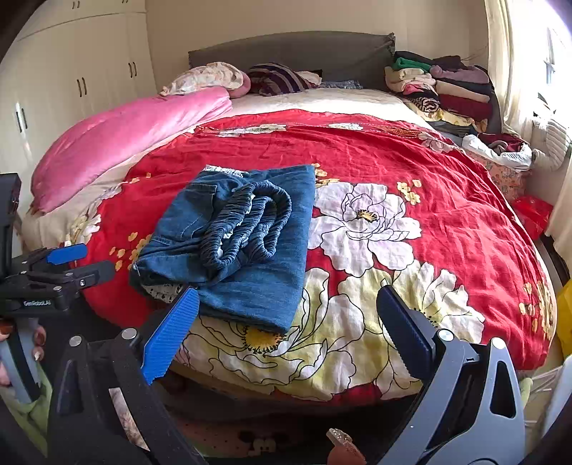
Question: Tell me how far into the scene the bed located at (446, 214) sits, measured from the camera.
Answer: 0.254 m.

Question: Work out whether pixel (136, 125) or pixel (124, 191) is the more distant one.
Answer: Pixel (136, 125).

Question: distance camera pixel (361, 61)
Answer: 1.518 m.

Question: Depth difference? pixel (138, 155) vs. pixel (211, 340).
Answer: 0.469 m.

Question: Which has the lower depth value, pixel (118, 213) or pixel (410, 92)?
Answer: Pixel (118, 213).

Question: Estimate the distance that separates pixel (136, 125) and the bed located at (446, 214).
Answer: 0.988 m.

